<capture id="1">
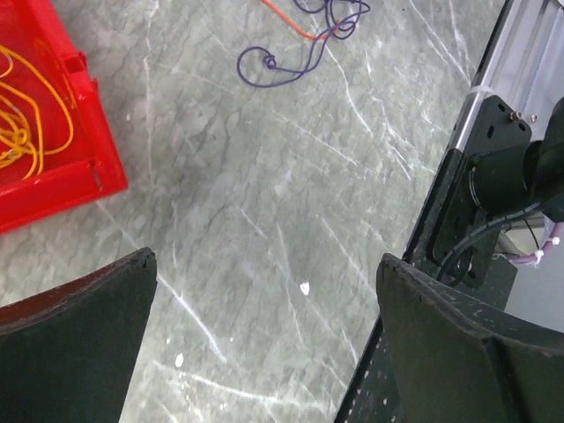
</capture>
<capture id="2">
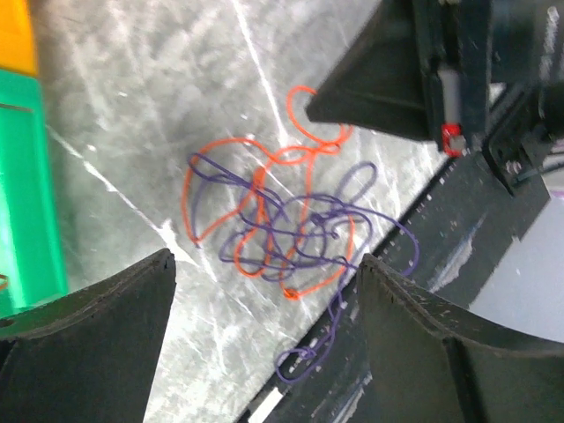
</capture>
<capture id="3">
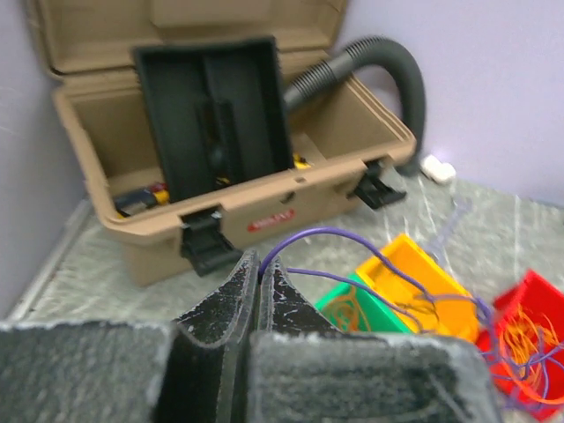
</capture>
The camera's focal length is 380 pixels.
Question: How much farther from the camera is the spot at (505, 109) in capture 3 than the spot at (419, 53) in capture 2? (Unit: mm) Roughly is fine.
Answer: 544

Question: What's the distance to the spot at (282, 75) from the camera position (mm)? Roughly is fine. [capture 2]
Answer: 266

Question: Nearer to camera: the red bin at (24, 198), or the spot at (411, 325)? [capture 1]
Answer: spot at (411, 325)

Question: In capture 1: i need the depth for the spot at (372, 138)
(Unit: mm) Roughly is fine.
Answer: 344

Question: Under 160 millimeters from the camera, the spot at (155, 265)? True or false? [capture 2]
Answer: true

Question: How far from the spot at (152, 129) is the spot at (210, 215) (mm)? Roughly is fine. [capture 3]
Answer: 146

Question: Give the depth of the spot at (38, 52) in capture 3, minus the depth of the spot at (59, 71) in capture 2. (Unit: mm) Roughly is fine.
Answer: 223

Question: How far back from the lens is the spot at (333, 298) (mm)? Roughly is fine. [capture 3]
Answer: 501

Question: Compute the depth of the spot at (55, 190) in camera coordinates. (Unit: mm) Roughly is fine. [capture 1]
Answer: 207

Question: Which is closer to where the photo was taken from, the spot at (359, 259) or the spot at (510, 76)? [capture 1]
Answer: spot at (359, 259)

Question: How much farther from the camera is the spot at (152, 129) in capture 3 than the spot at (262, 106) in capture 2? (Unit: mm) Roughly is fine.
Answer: 216

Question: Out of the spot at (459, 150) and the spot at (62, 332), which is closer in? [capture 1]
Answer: spot at (62, 332)

